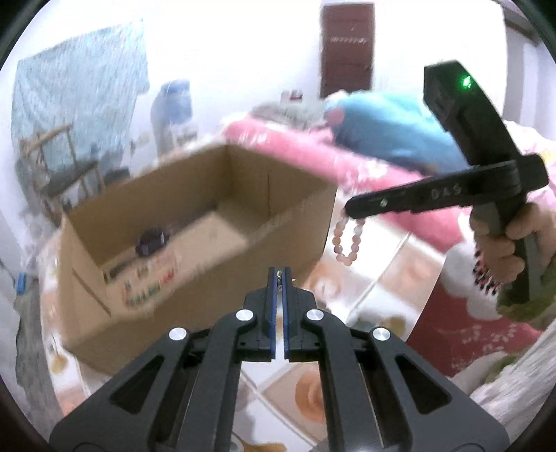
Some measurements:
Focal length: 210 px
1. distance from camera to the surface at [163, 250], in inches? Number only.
11.0
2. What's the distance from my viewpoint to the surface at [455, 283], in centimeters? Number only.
25.6
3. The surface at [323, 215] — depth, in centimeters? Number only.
22.0
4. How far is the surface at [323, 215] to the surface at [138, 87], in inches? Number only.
73.3
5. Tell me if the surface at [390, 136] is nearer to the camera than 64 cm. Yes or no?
yes
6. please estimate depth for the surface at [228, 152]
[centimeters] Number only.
34.7
